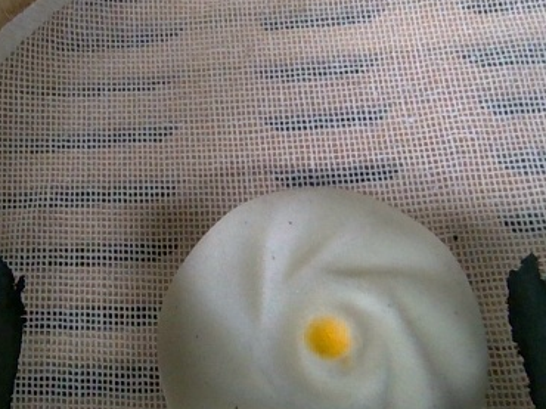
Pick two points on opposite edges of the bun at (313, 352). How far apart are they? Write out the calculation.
Real size ≈ 5.4 cm
Edge pixels: (158, 352), (487, 352)
Size in the image = 487 - 158 = 329 px
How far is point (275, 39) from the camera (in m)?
0.142
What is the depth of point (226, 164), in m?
0.135
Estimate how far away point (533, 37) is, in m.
0.136
